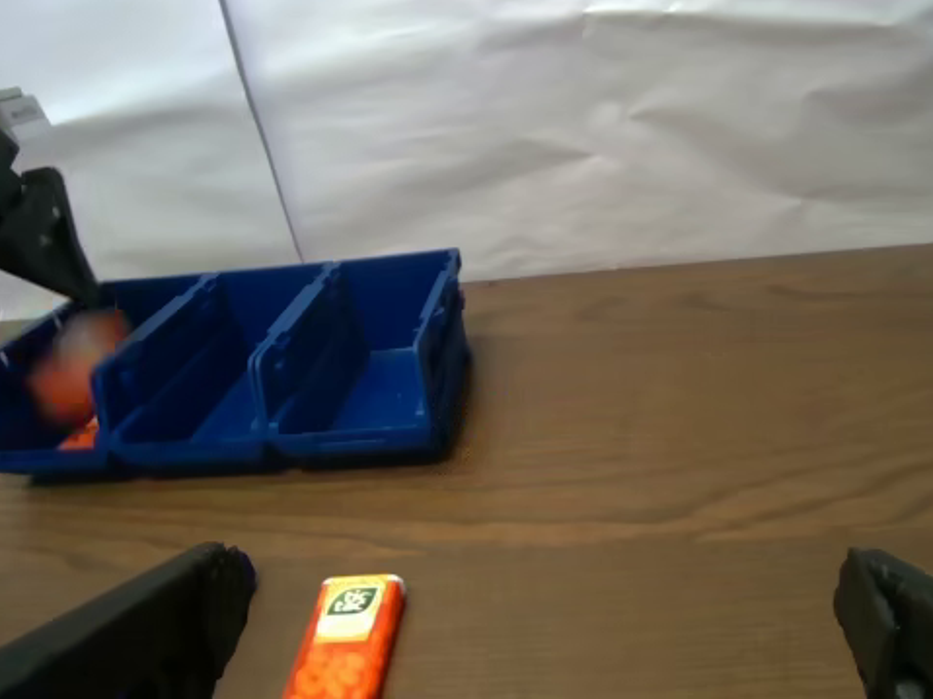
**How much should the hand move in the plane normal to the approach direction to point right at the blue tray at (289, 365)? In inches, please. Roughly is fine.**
6 in left, 5 in down.

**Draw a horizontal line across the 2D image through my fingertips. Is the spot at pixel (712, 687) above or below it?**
Below.

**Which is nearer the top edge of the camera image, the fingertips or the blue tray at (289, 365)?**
The blue tray at (289, 365).

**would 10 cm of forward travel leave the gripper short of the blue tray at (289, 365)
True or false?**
True.

